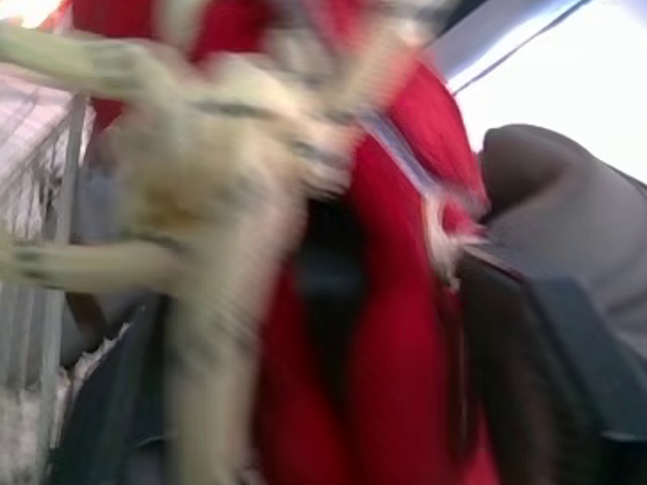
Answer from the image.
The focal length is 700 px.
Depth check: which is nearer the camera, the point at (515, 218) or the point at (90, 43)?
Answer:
the point at (90, 43)
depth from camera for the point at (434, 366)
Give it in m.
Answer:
0.089m
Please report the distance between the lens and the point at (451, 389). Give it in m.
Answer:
0.090m
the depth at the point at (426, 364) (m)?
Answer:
0.089m
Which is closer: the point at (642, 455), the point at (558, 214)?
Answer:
the point at (642, 455)
